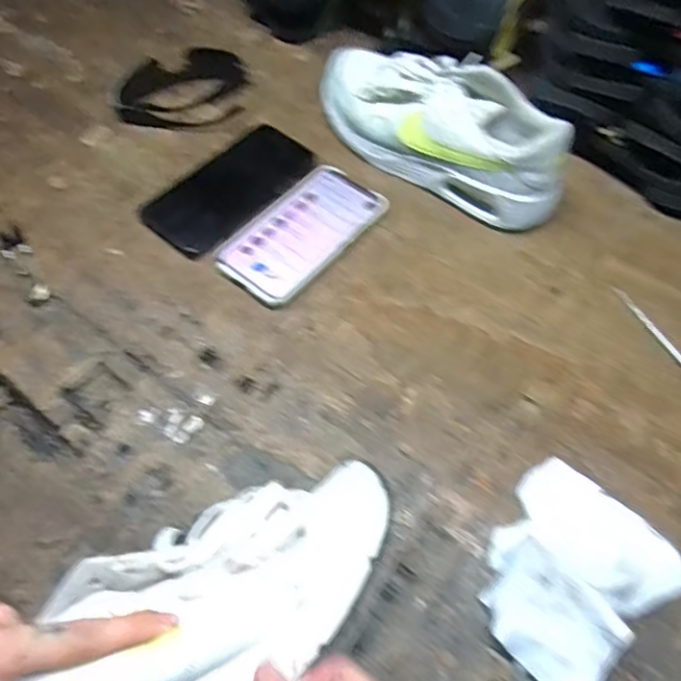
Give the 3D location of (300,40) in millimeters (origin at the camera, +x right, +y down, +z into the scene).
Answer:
(-48, -363, 698)

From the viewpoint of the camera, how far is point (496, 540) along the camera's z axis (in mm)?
388

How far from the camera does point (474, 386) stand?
456 mm

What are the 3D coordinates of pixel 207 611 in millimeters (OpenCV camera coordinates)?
(-67, 136, 289)

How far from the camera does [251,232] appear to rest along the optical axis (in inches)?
20.59

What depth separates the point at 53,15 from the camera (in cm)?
76.5

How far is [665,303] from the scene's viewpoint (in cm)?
50.4

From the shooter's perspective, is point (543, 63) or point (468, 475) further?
point (543, 63)

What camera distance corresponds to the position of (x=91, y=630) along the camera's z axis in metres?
0.267

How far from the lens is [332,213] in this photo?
54.1 centimetres

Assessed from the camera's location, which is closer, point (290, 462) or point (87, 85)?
point (290, 462)

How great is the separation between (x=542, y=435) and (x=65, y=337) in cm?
38.5

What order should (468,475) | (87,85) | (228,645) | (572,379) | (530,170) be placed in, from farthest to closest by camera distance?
(87,85) > (530,170) > (572,379) > (468,475) > (228,645)

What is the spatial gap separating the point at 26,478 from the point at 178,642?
19.7 centimetres

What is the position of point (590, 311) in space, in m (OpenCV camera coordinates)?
(0.215, -0.025, 0.496)

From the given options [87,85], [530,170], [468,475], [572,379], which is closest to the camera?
[468,475]

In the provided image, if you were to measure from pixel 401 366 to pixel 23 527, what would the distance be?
294 millimetres

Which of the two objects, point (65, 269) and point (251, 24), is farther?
point (251, 24)

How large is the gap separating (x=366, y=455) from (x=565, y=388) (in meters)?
0.168

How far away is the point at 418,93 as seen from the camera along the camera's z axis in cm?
53.8

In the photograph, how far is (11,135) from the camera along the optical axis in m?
0.636

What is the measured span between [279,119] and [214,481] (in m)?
0.388

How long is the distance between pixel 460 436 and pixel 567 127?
0.276 metres
